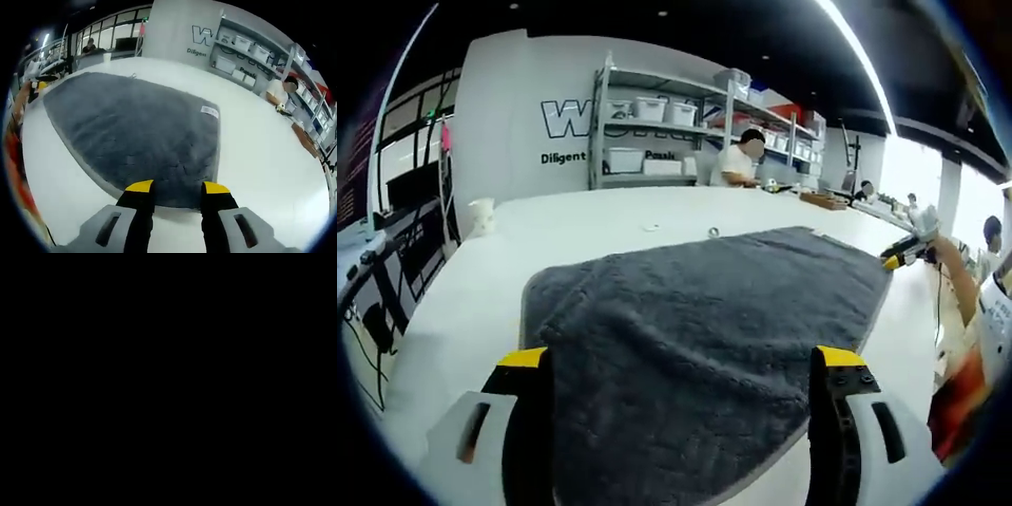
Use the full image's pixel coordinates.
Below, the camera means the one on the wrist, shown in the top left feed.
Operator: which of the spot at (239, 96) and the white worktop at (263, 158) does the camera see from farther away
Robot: spot at (239, 96)
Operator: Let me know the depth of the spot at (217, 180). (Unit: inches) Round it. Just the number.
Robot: 6
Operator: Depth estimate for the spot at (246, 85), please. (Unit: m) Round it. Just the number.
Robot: 1.73
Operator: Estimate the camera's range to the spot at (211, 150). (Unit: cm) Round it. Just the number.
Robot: 18
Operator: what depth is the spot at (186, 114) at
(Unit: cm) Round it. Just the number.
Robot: 24
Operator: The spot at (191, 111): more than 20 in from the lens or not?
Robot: no
